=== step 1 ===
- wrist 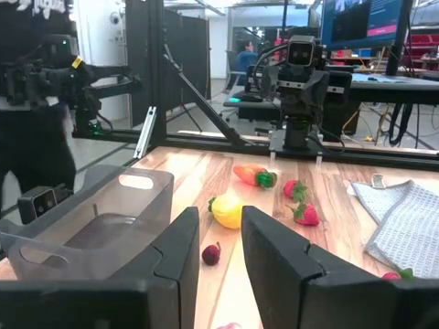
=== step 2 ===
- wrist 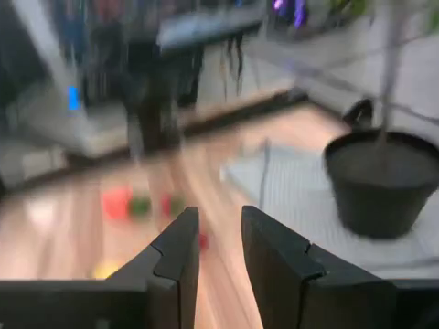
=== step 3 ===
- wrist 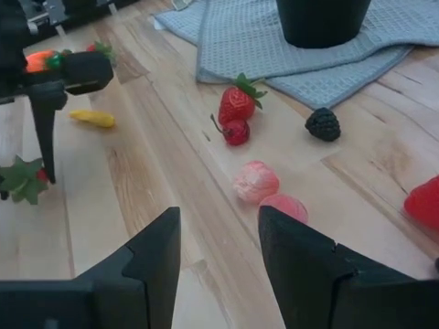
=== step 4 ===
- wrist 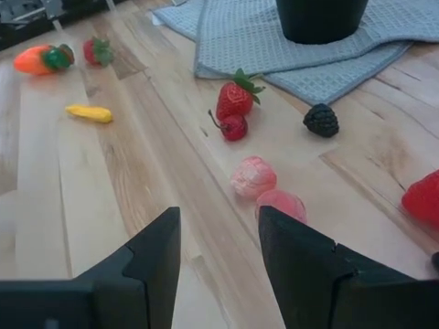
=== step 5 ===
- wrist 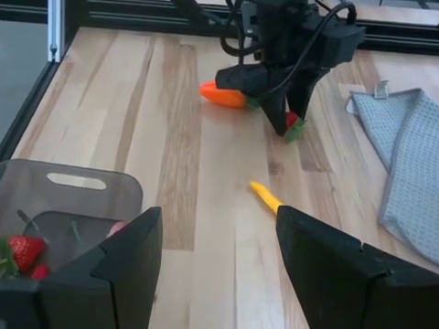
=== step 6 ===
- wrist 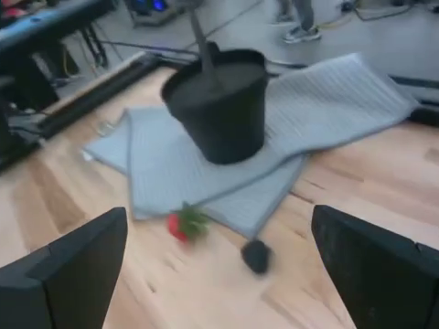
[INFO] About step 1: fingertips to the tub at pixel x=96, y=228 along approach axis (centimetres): 28.2
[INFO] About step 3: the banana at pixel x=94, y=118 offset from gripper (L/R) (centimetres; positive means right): -11.7
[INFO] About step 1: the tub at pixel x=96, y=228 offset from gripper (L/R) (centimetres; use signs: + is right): -15.2
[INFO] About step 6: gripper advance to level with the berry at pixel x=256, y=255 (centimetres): 10.4
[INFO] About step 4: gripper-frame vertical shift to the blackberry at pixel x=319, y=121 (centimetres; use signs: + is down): -0.8
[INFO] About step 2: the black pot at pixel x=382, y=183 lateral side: right
